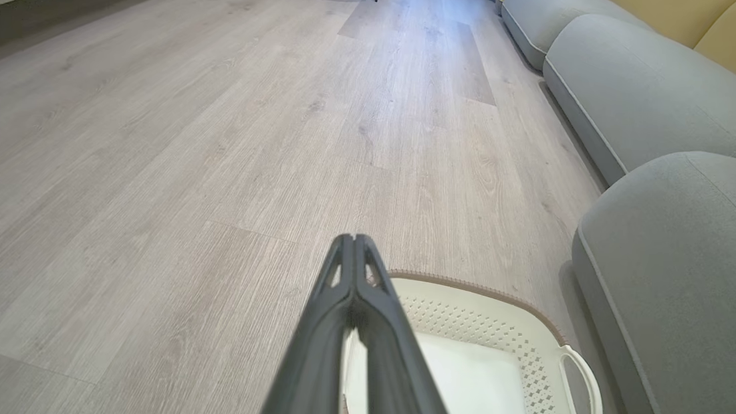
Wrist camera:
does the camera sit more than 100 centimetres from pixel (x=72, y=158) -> No.
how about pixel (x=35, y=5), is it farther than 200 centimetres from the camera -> No.
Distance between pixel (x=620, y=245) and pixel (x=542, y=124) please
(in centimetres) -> Close to 87.6 centimetres.
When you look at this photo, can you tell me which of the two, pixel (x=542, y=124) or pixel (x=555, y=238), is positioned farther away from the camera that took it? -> That's pixel (x=542, y=124).
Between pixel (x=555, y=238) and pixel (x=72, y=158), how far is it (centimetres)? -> They're about 113.5 centimetres apart.
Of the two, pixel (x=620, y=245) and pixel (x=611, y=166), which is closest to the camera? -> Looks like pixel (x=620, y=245).
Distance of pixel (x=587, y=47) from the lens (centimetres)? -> About 127.0 centimetres.
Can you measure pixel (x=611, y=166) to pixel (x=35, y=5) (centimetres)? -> The distance is about 210.6 centimetres.
